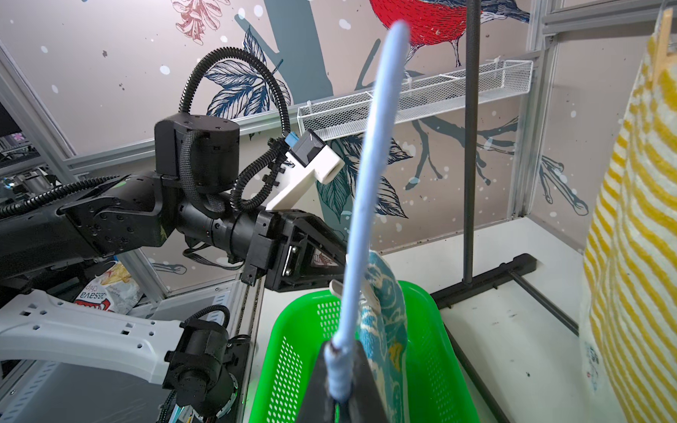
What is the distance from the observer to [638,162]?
205 mm

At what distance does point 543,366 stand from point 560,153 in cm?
44.3

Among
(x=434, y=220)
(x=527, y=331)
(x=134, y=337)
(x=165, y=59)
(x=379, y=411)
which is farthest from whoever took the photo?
(x=434, y=220)

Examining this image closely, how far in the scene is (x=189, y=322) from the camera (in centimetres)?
40.0

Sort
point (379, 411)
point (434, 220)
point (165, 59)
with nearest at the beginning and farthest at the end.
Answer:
1. point (379, 411)
2. point (165, 59)
3. point (434, 220)

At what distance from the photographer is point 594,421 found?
276 mm

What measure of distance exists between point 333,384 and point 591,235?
0.425 metres

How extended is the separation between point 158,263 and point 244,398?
42.5cm

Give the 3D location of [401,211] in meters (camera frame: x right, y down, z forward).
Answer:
(0.175, -0.002, 0.703)

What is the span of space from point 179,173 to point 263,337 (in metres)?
0.403

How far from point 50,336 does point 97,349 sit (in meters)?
0.050

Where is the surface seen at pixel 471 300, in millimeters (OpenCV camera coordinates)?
(262, 163, 505)

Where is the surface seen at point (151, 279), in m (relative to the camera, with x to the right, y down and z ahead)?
(-0.491, 0.165, 0.681)

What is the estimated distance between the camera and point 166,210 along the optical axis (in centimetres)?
25.3

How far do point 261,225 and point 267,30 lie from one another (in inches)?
16.89

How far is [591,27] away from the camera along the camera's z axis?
42.9cm

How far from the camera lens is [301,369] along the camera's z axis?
444 mm

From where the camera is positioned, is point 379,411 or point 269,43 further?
point 269,43

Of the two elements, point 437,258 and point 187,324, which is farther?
point 437,258

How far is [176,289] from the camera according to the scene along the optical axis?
718 millimetres

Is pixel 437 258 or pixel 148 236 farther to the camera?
pixel 437 258

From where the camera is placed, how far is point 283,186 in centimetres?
25.4

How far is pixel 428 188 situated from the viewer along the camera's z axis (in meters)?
0.682
